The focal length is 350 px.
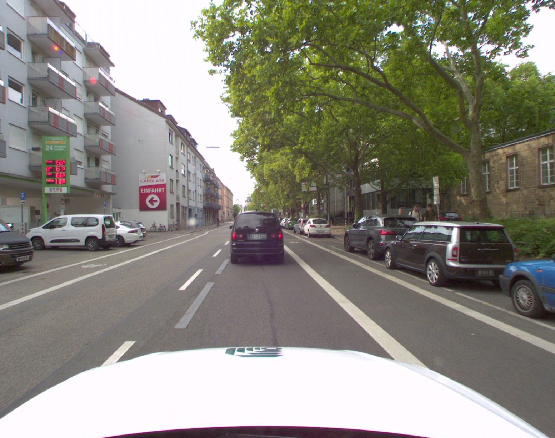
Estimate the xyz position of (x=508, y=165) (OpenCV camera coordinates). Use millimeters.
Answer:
(21020, -4876, 33862)

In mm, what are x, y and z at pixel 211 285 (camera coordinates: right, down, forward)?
(-1509, 1465, 7593)

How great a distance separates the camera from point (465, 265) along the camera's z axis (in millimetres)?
7484

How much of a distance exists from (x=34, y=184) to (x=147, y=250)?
1156cm

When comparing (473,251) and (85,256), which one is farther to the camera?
(85,256)

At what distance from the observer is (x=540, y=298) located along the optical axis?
5.47 metres

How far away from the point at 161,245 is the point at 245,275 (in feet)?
40.6

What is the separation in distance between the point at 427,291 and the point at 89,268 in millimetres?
9890

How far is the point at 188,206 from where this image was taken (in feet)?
161

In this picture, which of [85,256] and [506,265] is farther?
[85,256]

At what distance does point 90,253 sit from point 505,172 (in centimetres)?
3573

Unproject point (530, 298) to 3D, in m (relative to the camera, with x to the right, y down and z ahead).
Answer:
(3.83, 1.19, 5.68)

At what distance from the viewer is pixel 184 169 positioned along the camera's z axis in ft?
155

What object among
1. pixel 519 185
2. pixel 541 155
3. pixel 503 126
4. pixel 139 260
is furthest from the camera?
pixel 503 126

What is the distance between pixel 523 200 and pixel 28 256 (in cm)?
3655

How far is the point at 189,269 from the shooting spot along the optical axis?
10.0m

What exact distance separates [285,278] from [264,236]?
224cm

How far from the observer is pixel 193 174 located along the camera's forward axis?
2151 inches

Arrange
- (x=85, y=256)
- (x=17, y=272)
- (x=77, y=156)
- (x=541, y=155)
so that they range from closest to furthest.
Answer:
(x=17, y=272), (x=85, y=256), (x=77, y=156), (x=541, y=155)

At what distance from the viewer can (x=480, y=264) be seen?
753 cm

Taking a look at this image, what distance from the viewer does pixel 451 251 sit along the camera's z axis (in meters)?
7.61

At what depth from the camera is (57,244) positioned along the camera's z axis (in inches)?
643

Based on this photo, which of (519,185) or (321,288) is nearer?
(321,288)
